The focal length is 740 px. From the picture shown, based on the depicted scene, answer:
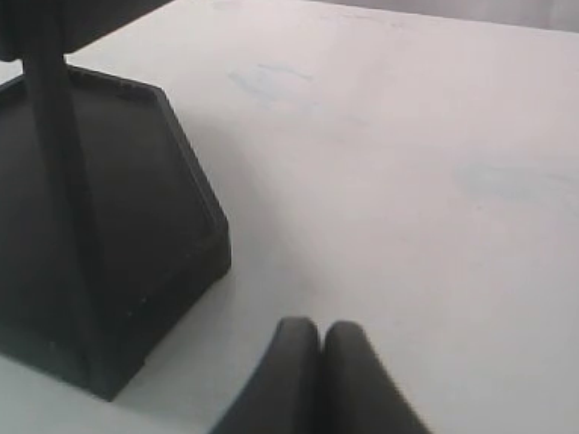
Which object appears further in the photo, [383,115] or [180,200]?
[383,115]

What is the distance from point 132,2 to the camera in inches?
11.13

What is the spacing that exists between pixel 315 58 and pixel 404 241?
0.908 ft

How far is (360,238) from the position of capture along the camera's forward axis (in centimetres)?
42.8

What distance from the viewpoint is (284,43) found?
2.239ft

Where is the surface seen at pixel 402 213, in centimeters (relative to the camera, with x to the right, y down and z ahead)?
(6.8, -0.2, 44.7)

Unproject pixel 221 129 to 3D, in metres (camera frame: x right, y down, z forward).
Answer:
(-0.050, -0.064, 0.545)

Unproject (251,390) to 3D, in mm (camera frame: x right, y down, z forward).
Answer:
(-5, 21, 93)

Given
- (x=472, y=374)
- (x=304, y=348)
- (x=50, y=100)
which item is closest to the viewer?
(x=304, y=348)

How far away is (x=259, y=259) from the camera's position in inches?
16.38

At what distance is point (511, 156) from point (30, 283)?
0.312 meters

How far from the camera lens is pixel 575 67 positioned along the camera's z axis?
24.28 inches

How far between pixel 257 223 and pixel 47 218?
0.121 metres

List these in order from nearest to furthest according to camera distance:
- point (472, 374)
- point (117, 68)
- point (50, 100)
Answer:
1. point (50, 100)
2. point (472, 374)
3. point (117, 68)

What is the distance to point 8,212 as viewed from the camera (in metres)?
0.445

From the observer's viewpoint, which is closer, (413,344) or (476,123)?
(413,344)

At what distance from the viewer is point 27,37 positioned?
24.3 cm

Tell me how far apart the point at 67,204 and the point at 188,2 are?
55.1 centimetres

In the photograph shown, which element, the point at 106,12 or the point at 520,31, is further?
the point at 520,31

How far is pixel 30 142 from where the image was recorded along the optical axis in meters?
0.516

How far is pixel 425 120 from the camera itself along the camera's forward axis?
0.547 meters

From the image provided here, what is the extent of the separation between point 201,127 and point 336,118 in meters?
0.100

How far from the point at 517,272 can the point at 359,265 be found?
8.5 centimetres
